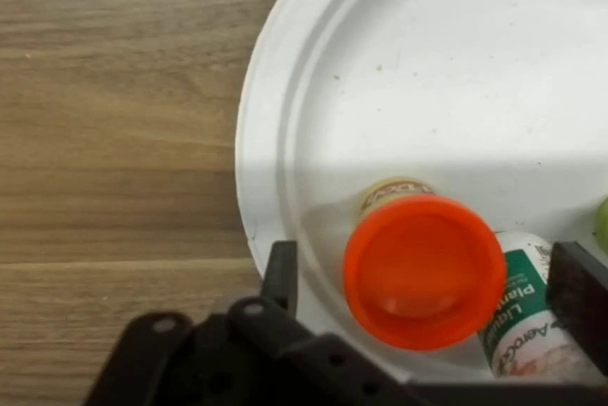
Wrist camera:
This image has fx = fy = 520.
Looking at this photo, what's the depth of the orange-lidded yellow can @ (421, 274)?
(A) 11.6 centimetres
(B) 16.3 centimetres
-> (B)
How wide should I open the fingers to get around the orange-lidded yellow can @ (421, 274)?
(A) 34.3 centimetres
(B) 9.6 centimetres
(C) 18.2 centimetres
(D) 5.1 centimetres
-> (D)
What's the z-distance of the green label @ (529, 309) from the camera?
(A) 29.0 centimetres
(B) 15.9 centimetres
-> (B)
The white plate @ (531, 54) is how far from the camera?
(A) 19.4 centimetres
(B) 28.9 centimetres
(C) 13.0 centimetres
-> (A)
